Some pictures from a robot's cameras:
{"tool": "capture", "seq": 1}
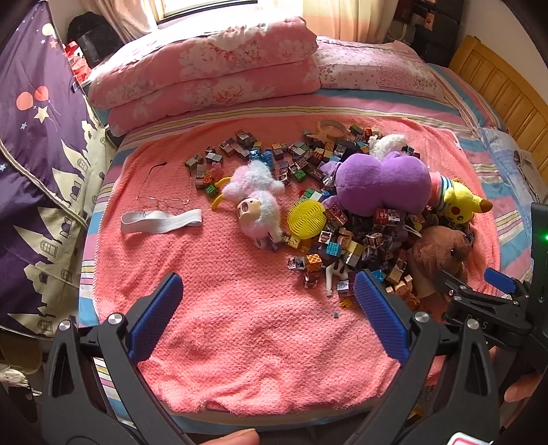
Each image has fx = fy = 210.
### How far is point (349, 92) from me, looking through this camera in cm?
64.6 centimeters.

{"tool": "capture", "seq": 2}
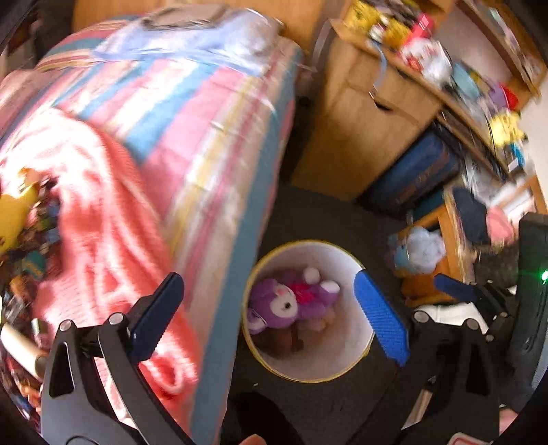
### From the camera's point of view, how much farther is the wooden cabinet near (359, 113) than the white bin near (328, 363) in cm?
27.4 centimeters.

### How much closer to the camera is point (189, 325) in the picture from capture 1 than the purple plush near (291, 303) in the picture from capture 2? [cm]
6.8 centimeters.

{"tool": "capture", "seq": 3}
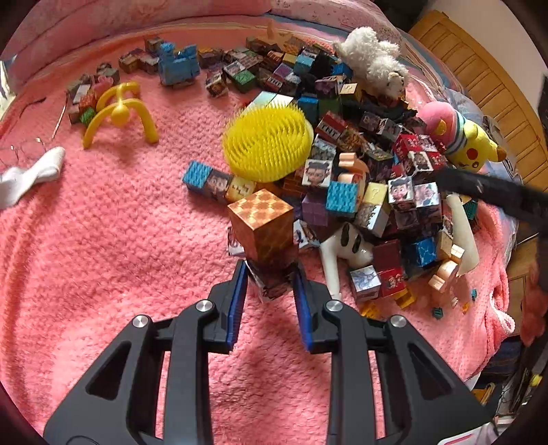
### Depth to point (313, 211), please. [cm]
15.3 centimeters.

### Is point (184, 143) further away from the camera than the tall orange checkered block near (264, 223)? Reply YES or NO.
YES.

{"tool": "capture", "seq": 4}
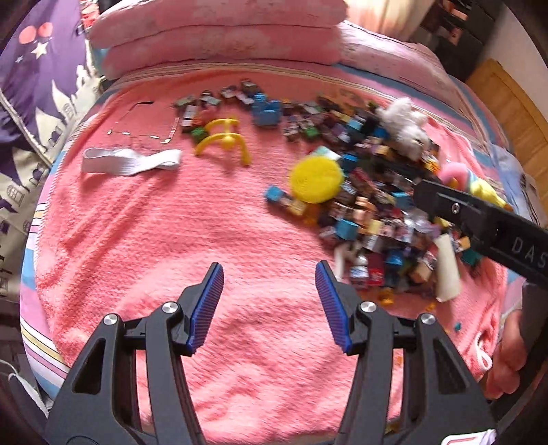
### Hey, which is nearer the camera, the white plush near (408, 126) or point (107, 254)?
Point (107, 254).

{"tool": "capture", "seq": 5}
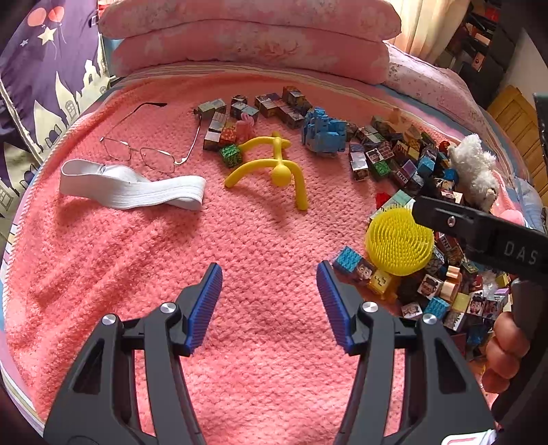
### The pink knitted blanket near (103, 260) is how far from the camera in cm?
14.7 centimeters.

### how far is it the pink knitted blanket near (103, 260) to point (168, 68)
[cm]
47.4 centimeters.

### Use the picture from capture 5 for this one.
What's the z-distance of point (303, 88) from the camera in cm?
36.6 centimeters.

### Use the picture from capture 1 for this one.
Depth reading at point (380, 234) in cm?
30.4 centimeters.

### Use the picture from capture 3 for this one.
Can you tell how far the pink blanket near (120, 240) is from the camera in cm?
13.4 centimeters.

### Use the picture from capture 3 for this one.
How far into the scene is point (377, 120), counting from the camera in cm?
19.4 centimeters.

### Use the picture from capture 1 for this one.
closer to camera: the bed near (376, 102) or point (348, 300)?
Point (348, 300).

